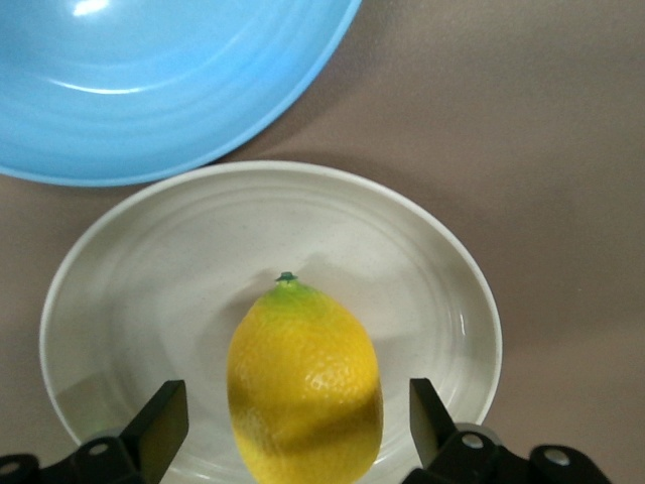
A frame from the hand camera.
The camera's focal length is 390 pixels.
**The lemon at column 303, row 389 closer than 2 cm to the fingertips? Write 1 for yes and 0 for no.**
0

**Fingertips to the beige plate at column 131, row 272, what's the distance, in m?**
0.084

